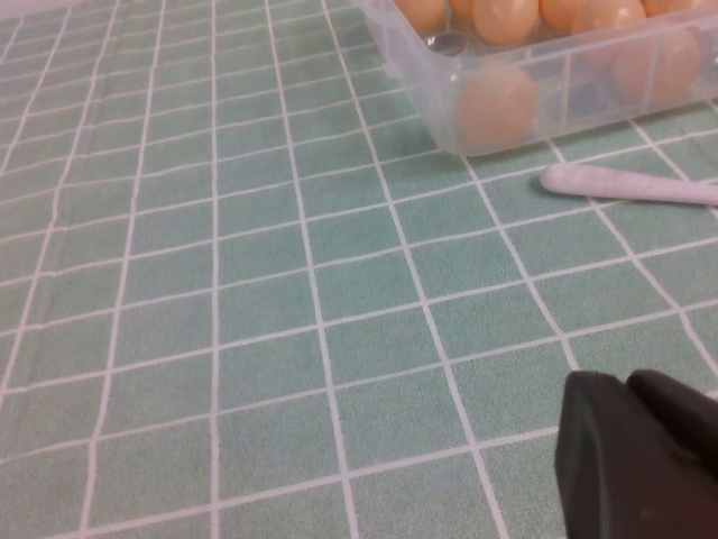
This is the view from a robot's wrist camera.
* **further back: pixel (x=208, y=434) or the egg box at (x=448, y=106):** The egg box at (x=448, y=106)
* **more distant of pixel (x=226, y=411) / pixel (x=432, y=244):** Pixel (x=432, y=244)
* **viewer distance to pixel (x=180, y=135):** 455 mm
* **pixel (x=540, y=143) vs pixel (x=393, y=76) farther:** Pixel (x=393, y=76)
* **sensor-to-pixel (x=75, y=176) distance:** 436 mm
